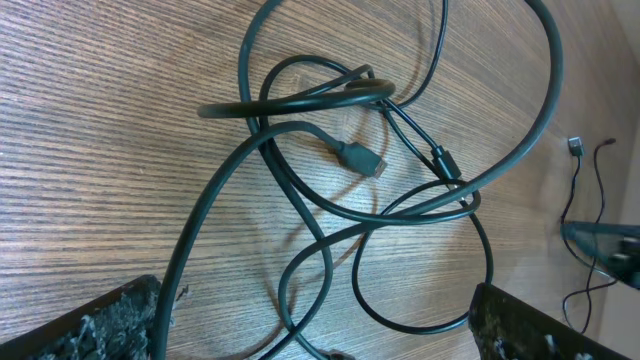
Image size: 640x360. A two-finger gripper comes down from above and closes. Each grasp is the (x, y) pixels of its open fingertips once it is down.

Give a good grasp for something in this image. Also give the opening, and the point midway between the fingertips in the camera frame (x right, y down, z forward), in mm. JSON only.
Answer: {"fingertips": [[396, 345], [408, 309]], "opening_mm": 27, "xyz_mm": [62, 111, 245]}

